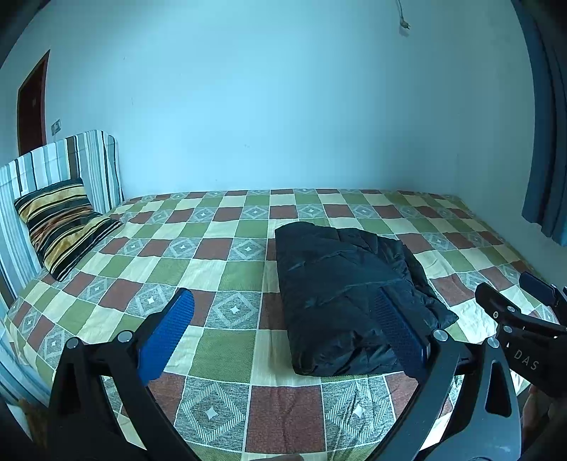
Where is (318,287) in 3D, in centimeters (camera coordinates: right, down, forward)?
(5.5, 9.2, 33.6)

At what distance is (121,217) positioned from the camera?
79.9 cm

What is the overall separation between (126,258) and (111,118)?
92.0 centimetres

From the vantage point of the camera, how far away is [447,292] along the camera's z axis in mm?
394

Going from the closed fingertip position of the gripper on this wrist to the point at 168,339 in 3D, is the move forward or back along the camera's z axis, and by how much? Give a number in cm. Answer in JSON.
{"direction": "back", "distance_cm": 5.2}

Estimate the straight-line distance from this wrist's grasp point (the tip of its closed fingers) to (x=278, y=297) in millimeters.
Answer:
328

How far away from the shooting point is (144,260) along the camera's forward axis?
541mm

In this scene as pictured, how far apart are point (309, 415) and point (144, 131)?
4.150ft

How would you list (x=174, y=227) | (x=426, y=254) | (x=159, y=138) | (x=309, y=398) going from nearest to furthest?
(x=309, y=398)
(x=426, y=254)
(x=174, y=227)
(x=159, y=138)

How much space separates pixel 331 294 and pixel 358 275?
0.06 meters

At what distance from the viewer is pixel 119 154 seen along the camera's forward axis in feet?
3.07

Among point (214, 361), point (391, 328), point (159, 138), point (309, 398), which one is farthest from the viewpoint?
point (159, 138)

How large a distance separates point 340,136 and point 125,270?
0.96m

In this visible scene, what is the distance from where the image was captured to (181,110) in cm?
84.5

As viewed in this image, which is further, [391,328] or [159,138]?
[159,138]

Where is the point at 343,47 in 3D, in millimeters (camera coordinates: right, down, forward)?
(261, -799, 692)

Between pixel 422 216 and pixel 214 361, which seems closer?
pixel 214 361

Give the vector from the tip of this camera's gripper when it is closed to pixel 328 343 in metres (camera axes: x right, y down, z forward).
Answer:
(0.055, 0.107, 0.111)

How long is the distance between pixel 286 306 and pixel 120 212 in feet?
3.24

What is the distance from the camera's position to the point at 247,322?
377mm

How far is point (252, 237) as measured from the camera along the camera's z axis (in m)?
0.65

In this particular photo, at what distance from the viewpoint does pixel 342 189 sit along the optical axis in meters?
0.97

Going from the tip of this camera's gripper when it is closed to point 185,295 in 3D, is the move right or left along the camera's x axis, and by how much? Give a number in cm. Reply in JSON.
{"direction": "left", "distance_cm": 5.1}

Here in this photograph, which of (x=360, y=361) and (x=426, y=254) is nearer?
(x=360, y=361)

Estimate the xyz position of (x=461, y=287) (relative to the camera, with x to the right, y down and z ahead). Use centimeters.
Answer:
(44.2, 14.5, 39.8)

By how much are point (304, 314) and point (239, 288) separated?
0.21 meters

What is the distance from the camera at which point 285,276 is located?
15.71 inches
